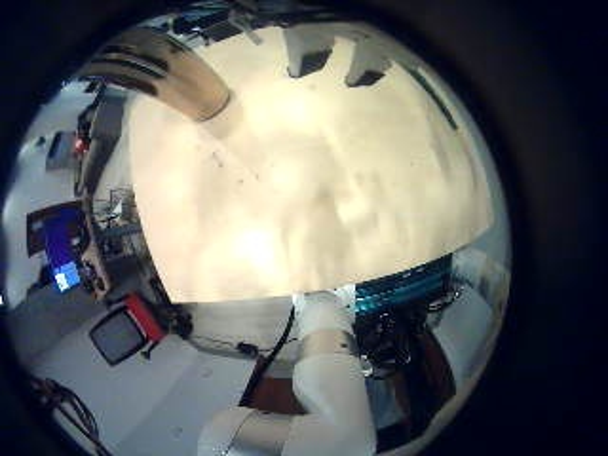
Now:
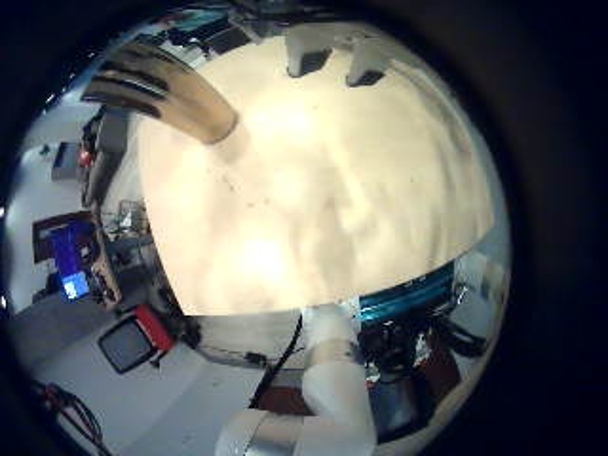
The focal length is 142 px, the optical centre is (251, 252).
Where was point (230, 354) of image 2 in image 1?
[222, 344]
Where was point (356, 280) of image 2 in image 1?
[351, 266]
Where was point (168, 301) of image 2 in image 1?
[158, 290]
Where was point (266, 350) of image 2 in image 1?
[258, 341]
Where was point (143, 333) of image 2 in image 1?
[134, 324]
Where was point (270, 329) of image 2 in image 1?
[263, 320]
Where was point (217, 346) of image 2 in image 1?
[209, 337]
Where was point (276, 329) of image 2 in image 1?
[268, 320]
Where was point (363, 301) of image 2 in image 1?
[358, 290]
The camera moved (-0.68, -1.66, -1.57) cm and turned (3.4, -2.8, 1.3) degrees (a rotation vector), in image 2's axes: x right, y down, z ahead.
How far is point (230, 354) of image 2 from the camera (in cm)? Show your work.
In image 1: (222, 344)
Lens distortion: too large to triangulate
Depth by eye: about 147.4 cm
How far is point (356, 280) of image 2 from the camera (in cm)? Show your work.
In image 1: (351, 266)
Lens distortion: too large to triangulate
Depth by eye: about 22.1 cm
